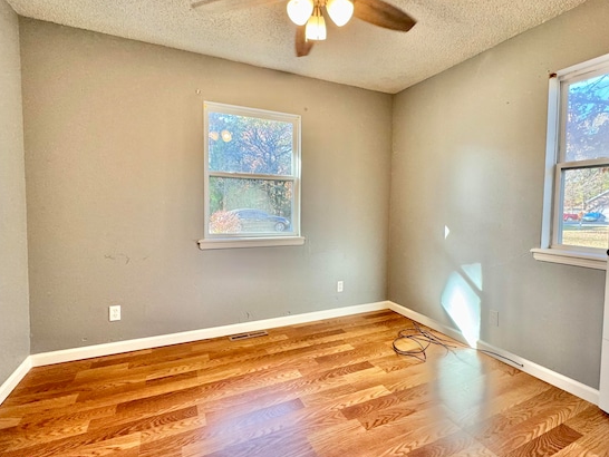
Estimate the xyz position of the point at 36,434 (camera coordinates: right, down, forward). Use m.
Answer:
(-1.35, 1.04, 1.63)

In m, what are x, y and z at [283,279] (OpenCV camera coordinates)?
(-0.19, 0.50, 3.00)

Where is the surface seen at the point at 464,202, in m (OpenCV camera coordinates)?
(1.42, -0.23, 2.56)

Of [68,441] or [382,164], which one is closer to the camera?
[68,441]

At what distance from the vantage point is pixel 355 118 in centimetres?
319

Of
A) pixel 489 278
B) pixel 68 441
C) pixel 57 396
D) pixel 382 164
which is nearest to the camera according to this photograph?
pixel 68 441

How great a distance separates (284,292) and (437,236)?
159cm

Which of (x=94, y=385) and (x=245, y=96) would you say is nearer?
(x=94, y=385)

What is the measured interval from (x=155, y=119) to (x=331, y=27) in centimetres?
154

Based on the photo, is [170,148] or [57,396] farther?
[170,148]

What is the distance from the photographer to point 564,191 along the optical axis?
1.96 m

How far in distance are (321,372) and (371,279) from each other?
58.6 inches

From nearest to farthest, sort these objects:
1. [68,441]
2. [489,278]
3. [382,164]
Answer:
[68,441]
[489,278]
[382,164]

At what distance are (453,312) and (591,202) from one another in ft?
4.47

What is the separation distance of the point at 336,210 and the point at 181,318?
1768mm

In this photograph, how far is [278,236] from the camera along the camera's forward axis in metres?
2.92

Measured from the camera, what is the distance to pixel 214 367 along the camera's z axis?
2.27 meters

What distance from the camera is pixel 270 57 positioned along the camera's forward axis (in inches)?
101

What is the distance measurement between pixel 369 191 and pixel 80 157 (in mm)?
2595

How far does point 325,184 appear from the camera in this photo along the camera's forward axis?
309 cm

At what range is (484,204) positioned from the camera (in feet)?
7.86

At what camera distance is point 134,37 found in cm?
234

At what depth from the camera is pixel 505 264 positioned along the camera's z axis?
2247 millimetres
